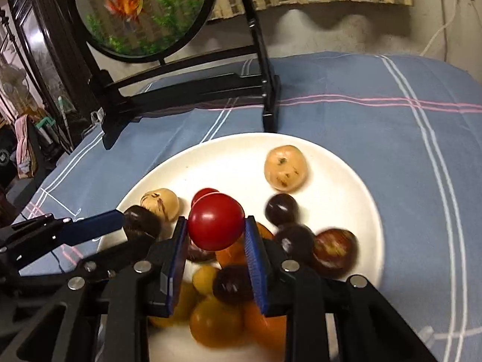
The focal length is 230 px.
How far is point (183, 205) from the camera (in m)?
0.249
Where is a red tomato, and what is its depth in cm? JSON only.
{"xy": [217, 218], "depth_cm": 11.0}
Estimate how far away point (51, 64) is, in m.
1.153
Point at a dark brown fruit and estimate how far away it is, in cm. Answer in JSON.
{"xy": [337, 247], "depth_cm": 13.7}
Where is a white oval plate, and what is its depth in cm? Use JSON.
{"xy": [333, 198], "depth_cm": 18.5}
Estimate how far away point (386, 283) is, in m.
0.120
